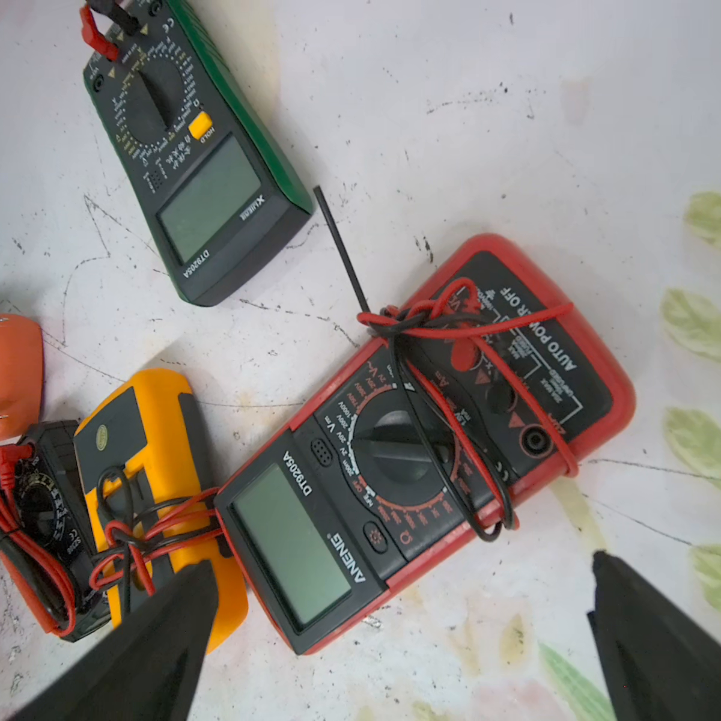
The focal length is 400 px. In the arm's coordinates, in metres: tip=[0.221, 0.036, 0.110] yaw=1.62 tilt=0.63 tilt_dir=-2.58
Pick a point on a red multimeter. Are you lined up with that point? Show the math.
Red multimeter: pixel (419, 437)
Going straight down, the gripper lands at: (453, 510)
Offset right in the picture ≈ -0.012 m
Offset up in the picture ≈ 0.026 m
Picture right, in the arm's axes = (cos(yaw), sin(yaw)) = (cos(1.62), sin(1.62)) = (-0.049, 0.999)
Picture up, in the arm's axes = (-sin(yaw), cos(yaw)) = (-0.999, -0.049)
Move = offset right × picture right + offset up × picture up = -0.012 × (-0.049, 0.999) + 0.026 × (-0.999, -0.049) = (-0.025, -0.013) m
Target = tip + move = (0.221, 0.036) + (-0.025, -0.013) = (0.196, 0.023) m
Length of the move = √((-0.025)² + (-0.013)²) = 0.028 m
Lined up (within 0.02 m)? 0.028 ≥ 0.02, so no
